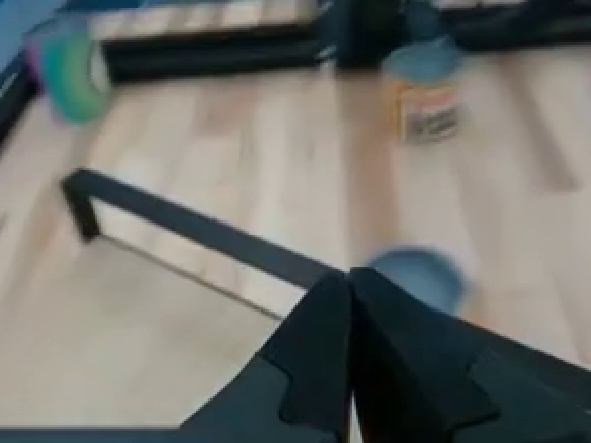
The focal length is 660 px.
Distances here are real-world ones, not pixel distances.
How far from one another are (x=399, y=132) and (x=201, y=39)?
10.33 inches

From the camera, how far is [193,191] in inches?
20.10

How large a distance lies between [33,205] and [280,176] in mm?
197

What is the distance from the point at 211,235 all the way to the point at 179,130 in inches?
15.43

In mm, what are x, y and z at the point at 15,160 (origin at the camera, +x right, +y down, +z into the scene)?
(-246, -53, 565)

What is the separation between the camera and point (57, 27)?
0.584 m

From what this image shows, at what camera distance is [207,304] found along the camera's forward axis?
212 millimetres

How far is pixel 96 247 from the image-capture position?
244 millimetres

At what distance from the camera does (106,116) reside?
606mm

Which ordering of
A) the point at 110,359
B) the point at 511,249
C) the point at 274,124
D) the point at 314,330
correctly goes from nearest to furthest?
the point at 314,330 < the point at 110,359 < the point at 511,249 < the point at 274,124

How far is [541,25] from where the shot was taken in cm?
62.7

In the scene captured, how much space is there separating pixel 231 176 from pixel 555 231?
0.793 feet

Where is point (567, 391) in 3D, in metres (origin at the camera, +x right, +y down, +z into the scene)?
(0.062, 0.039, 0.153)

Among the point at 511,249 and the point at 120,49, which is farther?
the point at 120,49

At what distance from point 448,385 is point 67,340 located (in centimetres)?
16.2

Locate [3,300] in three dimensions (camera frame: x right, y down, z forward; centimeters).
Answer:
(-19.6, 5.3, 43.7)

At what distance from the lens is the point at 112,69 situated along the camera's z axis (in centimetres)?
64.5

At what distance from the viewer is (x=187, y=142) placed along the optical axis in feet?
1.841

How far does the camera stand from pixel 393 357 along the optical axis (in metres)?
0.077

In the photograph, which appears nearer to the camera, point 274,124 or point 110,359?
point 110,359

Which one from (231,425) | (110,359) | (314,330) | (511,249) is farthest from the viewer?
(511,249)
